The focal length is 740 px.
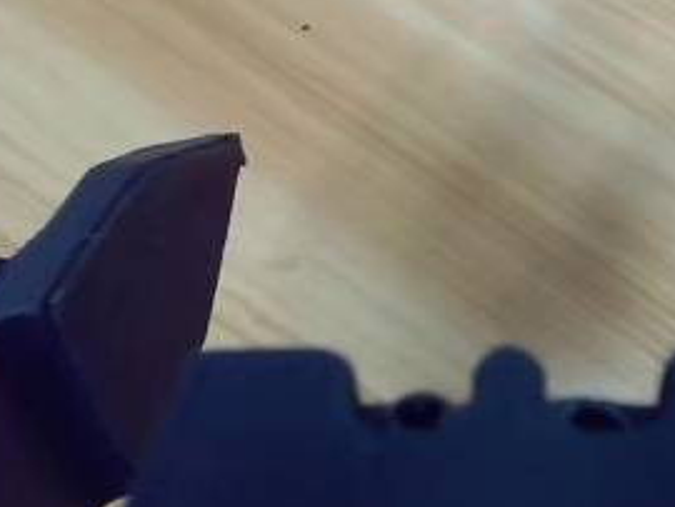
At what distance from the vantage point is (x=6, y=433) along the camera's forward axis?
3.16 inches

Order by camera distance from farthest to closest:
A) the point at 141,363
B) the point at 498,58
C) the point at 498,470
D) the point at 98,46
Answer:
the point at 98,46 → the point at 498,58 → the point at 141,363 → the point at 498,470

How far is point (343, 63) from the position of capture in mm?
283

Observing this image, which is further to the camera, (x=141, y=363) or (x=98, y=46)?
(x=98, y=46)

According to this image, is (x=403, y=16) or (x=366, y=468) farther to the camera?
(x=403, y=16)

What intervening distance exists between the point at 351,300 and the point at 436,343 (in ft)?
0.110

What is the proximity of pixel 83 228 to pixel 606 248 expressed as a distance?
20.2cm

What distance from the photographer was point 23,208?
300 millimetres

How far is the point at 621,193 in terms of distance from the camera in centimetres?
25.2

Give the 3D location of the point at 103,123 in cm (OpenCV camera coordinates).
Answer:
(-8.5, -4.9, 29.9)

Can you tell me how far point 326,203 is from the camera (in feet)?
0.904

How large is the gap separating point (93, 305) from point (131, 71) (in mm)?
234

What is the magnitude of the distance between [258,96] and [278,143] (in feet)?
0.068

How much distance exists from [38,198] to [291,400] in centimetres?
26.5

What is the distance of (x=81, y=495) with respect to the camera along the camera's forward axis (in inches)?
3.54

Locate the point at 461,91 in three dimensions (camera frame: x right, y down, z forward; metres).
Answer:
(0.045, -0.060, 0.271)

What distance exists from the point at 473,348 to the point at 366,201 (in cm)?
6.5

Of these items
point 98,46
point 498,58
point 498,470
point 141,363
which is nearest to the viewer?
point 498,470

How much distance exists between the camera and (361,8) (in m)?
0.285

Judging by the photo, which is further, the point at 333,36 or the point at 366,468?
the point at 333,36

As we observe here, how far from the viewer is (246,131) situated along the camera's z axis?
28.7cm

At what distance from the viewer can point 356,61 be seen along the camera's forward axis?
0.924 feet

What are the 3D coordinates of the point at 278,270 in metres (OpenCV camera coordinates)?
(-0.020, 0.006, 0.276)
